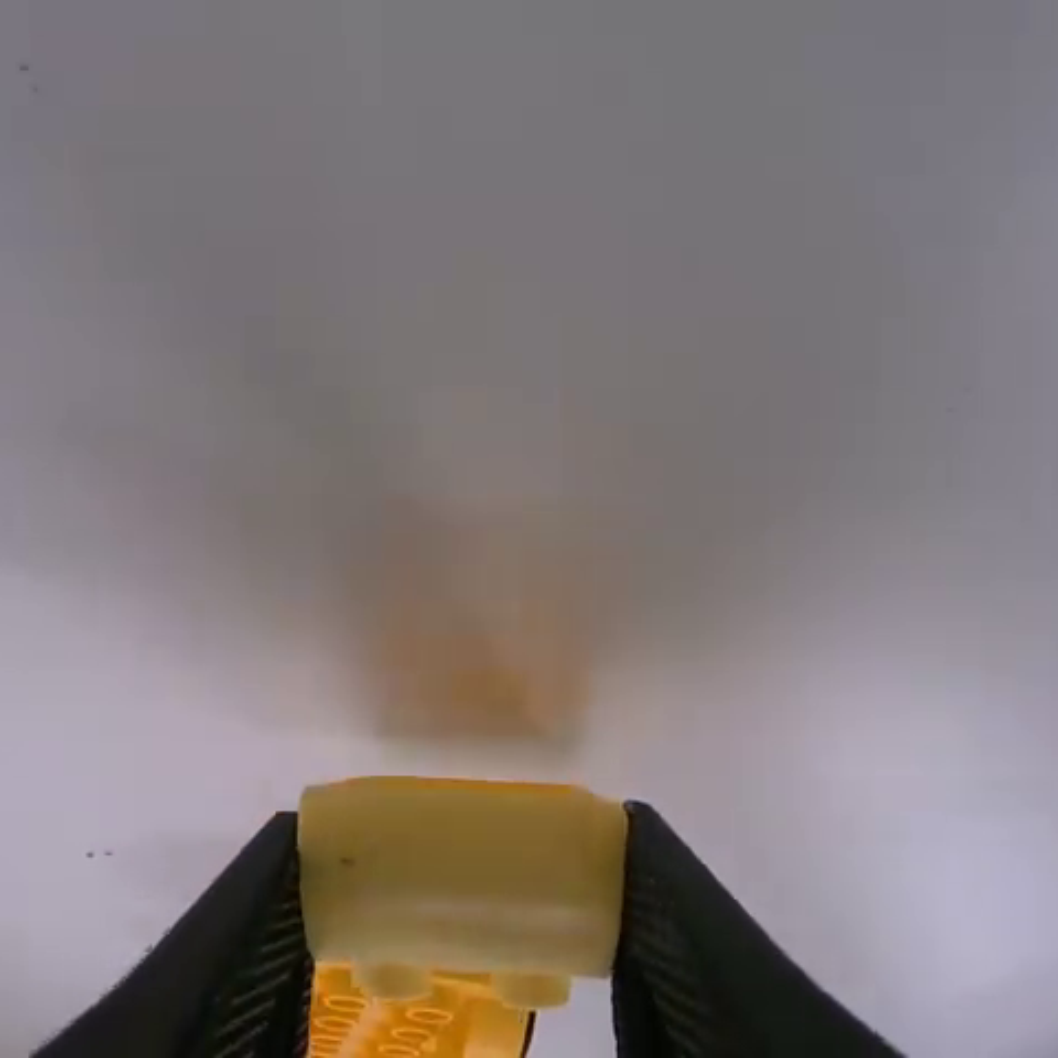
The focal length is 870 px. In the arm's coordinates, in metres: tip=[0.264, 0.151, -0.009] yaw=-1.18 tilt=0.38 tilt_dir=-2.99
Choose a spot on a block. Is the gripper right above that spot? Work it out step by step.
Block: pixel (463, 884)
Where the gripper would land: (460, 856)
Gap right in the picture ≈ 0.000 m
Gap up in the picture ≈ 0.012 m, after correcting for the viewing angle (in raw pixels, the point is below the landing spot)
Picture right, in the arm's axes = (cos(yaw), sin(yaw)) = (cos(-1.18), sin(-1.18)) = (0.381, -0.925)
Picture up, in the arm's axes = (-sin(yaw), cos(yaw)) = (0.925, 0.381)
Move = gap right × picture right + gap up × picture up = 0.000 × (0.381, -0.925) + 0.012 × (0.925, 0.381) = (0.011, 0.005) m
Target = tip + move = (0.264, 0.151) + (0.011, 0.005) = (0.275, 0.156) m
Length of the move = √(0.011² + 0.005²) = 0.012 m
Lined up (within 0.02 m)? 0.012 < 0.02, so yes
